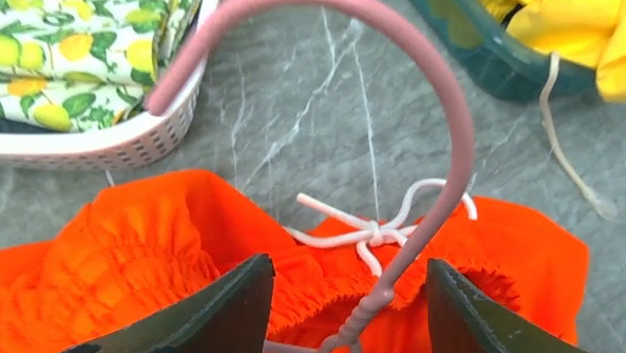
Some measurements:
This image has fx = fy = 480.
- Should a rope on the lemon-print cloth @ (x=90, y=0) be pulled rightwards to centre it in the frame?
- yes
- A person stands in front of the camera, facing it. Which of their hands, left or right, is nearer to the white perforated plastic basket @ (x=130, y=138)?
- right
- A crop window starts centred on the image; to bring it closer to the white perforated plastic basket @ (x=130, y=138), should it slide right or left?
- left
